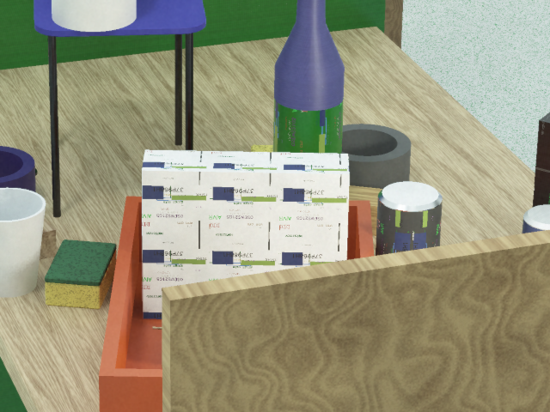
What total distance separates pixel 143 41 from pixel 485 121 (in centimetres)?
155.1

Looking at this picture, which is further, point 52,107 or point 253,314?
point 52,107

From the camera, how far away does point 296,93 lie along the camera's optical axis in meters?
2.392

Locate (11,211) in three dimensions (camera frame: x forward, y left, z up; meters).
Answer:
(2.347, 0.278, -0.006)

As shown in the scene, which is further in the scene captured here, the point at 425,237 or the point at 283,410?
the point at 425,237

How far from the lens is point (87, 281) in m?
2.286

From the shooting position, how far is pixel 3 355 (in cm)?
224.7

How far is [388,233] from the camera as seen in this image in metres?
2.274

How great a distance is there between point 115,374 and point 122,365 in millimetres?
112

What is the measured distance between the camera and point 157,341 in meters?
2.237

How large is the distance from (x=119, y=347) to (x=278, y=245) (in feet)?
0.733

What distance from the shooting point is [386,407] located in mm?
1678

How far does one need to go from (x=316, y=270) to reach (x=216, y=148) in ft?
3.488

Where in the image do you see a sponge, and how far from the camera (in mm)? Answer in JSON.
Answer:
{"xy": [81, 274], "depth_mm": 2298}

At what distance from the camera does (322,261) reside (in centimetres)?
224.6

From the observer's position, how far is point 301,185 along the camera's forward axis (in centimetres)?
221.4

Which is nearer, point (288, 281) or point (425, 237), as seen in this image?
point (288, 281)

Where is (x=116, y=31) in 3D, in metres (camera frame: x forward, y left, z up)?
(2.382, 0.170, 0.187)
